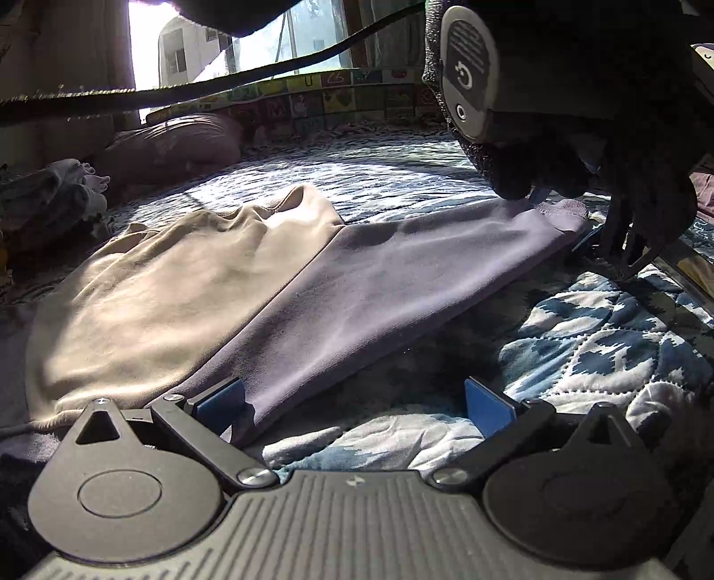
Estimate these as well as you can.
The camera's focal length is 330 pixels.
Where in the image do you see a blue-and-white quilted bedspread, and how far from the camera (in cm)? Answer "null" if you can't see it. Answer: [603, 339], 13.4 cm
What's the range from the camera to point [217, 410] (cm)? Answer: 9.9 cm
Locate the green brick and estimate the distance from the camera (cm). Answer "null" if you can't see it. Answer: null
